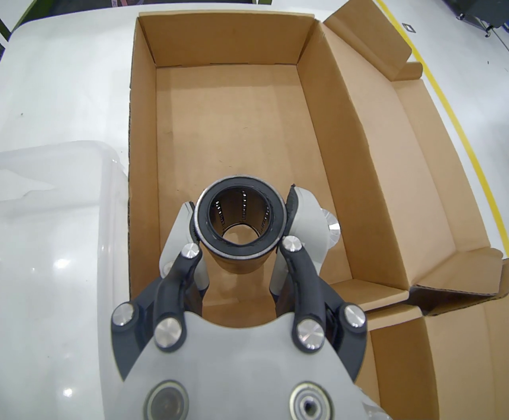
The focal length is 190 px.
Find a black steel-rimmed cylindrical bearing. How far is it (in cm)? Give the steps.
Position in the image: (206, 234)
Edges: (212, 183), (268, 253)
Apparent span = √((268 − 212)² + (253 − 183)²) = 90 px
Physical span ≈ 5.1 cm
Depth = focal length × physical span ÷ apparent span = 190 × 5.1 ÷ 90 = 10.8 cm
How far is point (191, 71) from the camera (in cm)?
25.5
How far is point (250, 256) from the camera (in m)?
0.096
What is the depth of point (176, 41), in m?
0.223
